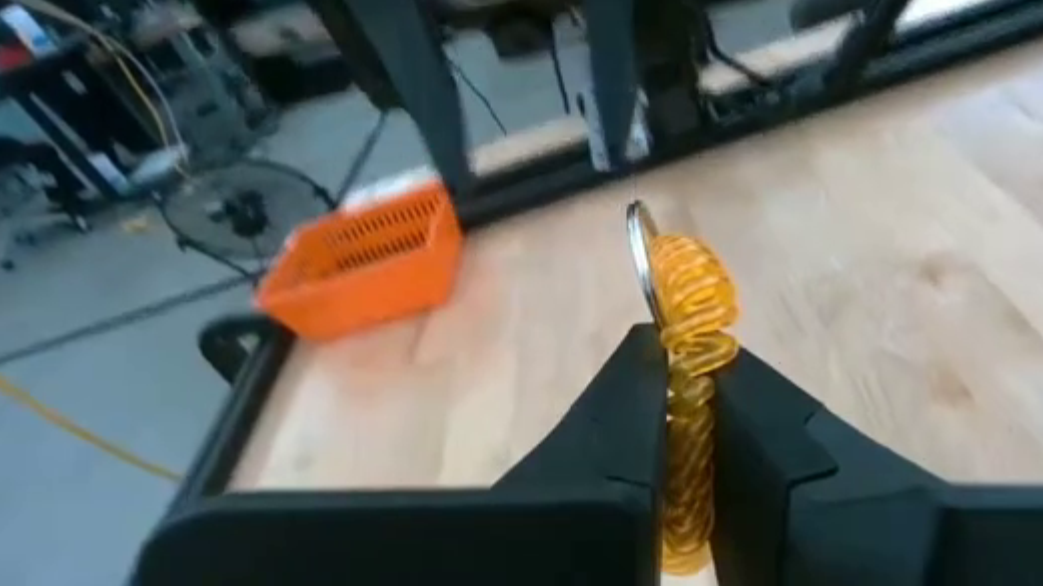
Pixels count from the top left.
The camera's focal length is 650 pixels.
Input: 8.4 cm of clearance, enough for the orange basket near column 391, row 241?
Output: No
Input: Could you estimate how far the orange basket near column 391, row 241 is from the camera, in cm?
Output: Roughly 58.4 cm
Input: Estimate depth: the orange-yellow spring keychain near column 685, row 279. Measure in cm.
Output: Roughly 9.8 cm
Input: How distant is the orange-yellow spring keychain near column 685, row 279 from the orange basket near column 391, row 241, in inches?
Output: Roughly 20.8 in
